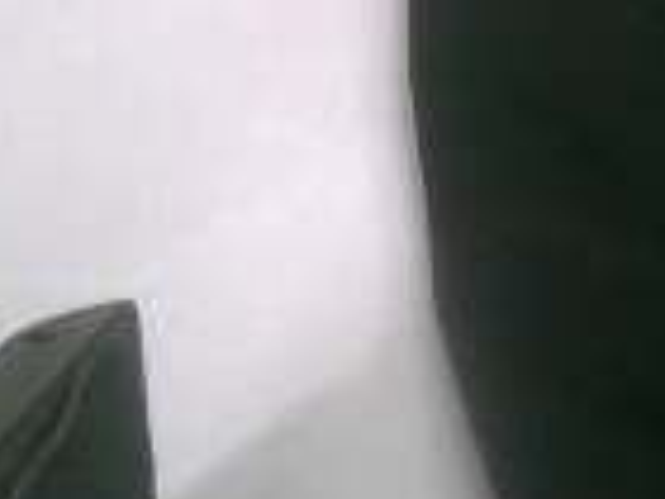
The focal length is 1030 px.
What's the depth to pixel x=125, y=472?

roughly 9.2 centimeters

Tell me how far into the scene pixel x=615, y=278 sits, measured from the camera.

roughly 14.4 centimeters

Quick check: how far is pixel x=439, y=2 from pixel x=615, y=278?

roughly 5.7 centimeters

